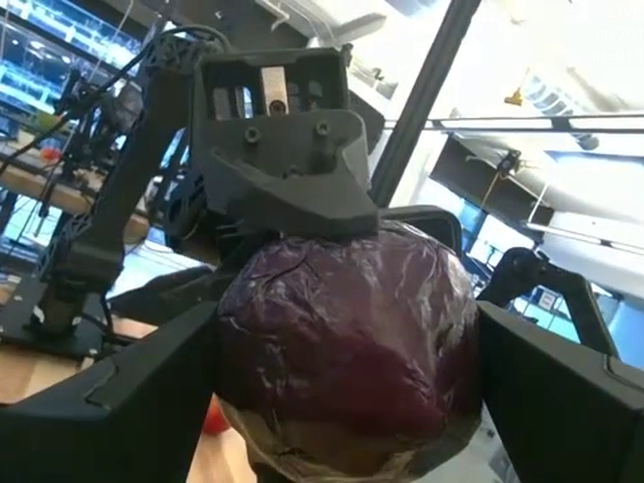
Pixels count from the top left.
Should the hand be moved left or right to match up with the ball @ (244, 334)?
Left.
